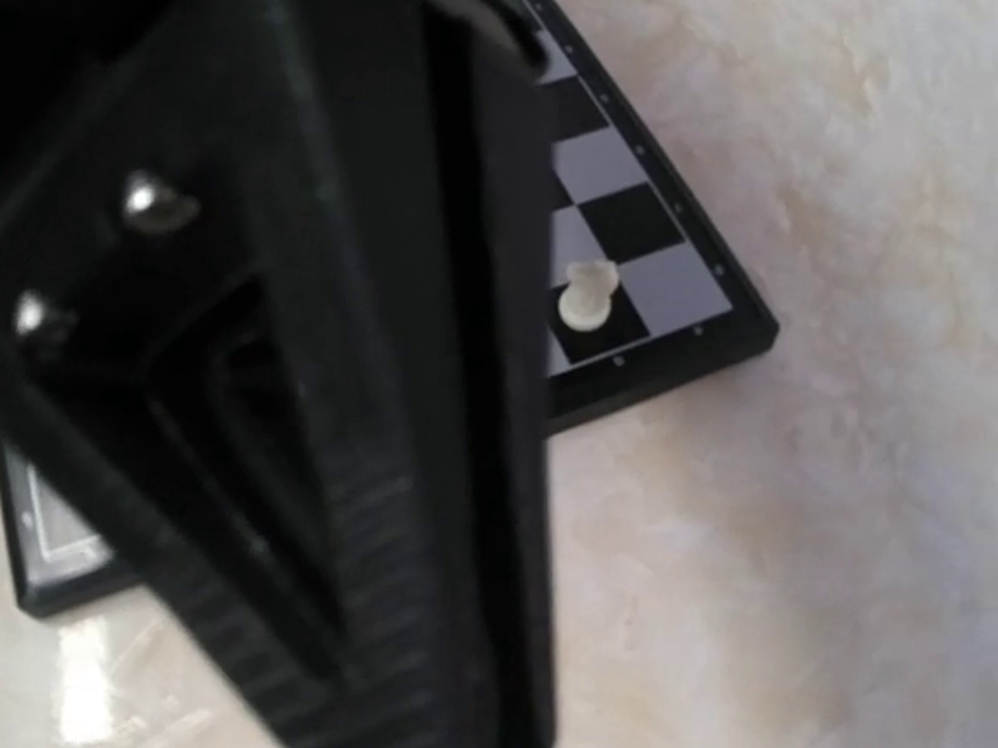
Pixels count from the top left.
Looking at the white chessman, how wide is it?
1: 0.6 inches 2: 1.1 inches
1: 0.6 inches
